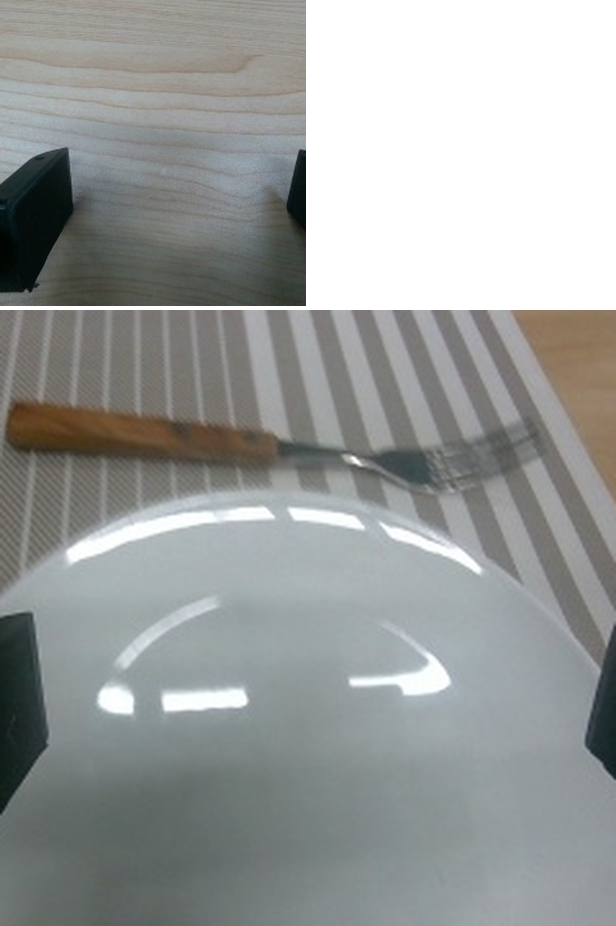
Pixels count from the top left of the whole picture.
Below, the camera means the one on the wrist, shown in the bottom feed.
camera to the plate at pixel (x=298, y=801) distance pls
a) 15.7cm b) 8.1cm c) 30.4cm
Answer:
a) 15.7cm
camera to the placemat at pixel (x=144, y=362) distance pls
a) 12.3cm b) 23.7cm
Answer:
b) 23.7cm
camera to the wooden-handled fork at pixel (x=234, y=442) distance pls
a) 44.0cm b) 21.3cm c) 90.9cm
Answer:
b) 21.3cm
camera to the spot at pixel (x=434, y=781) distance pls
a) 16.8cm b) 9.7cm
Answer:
a) 16.8cm
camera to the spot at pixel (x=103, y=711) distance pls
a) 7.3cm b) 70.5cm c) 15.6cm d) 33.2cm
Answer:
c) 15.6cm
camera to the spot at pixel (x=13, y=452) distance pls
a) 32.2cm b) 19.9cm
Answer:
b) 19.9cm
